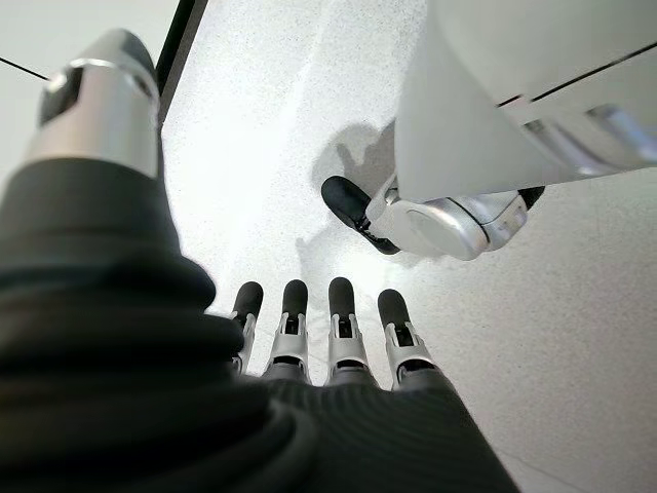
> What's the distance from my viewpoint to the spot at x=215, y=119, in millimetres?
631mm or so.
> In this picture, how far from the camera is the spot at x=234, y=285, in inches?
The spot at x=234, y=285 sits about 24.9in away.
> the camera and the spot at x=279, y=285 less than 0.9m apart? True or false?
True.
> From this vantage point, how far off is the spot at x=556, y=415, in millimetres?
Roughly 562mm.
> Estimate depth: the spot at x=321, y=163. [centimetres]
Looks like 60.8cm.
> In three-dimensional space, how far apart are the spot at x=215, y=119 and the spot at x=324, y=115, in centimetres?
roughly 21.4cm
